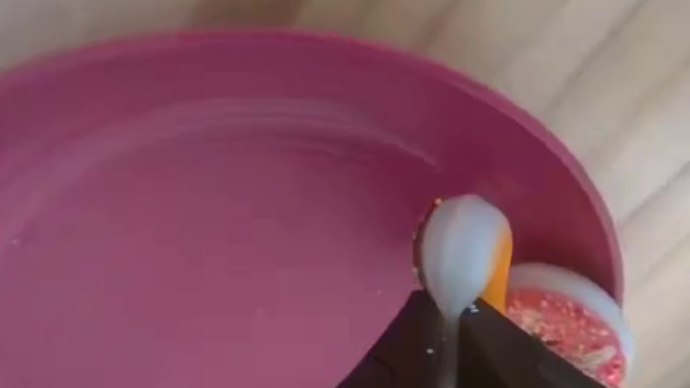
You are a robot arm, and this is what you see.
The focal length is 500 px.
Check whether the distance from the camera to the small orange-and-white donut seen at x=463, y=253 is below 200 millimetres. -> yep
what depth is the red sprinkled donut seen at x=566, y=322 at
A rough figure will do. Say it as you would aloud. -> one hundred twenty-five millimetres
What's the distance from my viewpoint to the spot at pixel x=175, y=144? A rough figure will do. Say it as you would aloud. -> one hundred fourteen millimetres
